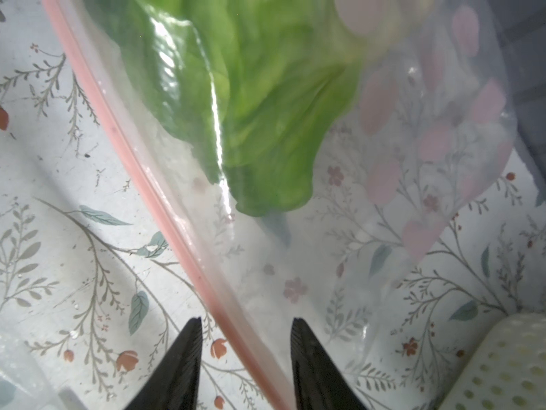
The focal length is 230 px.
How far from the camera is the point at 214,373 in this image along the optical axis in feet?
0.461

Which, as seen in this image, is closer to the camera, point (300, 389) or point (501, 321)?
point (300, 389)

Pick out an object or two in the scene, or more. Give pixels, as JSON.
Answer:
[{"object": "pink seal", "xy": [159, 198]}]

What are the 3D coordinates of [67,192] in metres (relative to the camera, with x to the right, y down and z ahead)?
(-0.114, -0.006, 0.116)

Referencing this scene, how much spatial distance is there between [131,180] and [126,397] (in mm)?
115

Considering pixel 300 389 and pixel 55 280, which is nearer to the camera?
pixel 300 389

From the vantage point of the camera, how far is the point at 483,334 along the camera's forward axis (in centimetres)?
21.2

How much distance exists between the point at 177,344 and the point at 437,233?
20.4 cm

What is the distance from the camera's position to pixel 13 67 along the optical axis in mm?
108

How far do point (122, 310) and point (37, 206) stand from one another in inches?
2.77

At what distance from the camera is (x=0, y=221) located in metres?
0.106

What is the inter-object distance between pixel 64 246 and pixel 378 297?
206 mm

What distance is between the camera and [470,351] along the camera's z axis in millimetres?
207

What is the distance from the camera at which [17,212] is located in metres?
0.108

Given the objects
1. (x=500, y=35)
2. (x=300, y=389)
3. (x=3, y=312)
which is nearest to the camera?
(x=300, y=389)

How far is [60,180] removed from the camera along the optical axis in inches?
4.51

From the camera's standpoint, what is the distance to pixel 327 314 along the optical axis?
163 mm

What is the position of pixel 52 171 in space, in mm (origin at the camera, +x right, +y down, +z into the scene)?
(-122, -17, 113)
